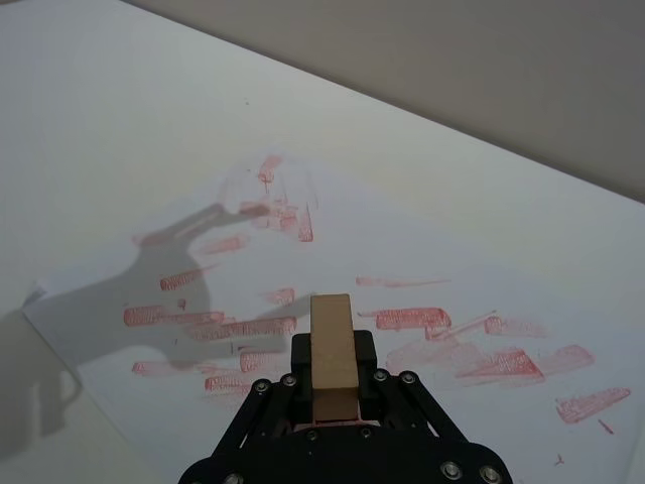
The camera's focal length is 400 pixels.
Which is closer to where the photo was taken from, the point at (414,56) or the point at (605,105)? The point at (605,105).
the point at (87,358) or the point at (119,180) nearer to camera The point at (87,358).
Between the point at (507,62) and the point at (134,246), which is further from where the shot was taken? The point at (507,62).
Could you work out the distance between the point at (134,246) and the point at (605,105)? 35.7 cm.
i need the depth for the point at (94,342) 23.2 cm.
